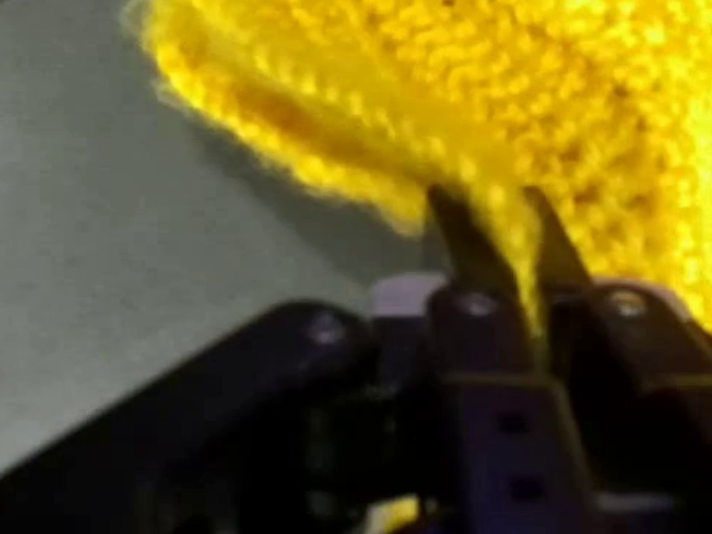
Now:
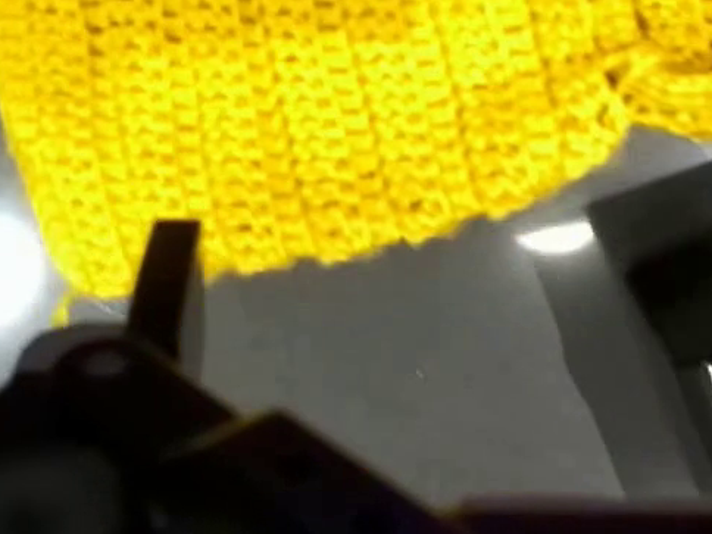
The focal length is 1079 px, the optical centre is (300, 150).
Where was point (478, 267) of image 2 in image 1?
out of view
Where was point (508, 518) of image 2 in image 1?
on the gripper
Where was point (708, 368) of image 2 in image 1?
out of view
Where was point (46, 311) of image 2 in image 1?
out of view
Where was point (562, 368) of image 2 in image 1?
out of view
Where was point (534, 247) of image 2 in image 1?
out of view
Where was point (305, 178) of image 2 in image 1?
hidden
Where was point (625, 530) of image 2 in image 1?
on the gripper
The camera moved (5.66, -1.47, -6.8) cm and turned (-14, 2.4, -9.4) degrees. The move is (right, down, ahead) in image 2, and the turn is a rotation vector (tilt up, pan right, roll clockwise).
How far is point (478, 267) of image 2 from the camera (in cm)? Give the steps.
Same point in image 1: out of view, so can't triangulate
Depth by eye ≈ 34.7 cm
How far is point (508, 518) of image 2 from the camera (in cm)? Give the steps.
Same point in image 1: it moves with the camera, so can't triangulate
Depth by eye ≈ 9.5 cm
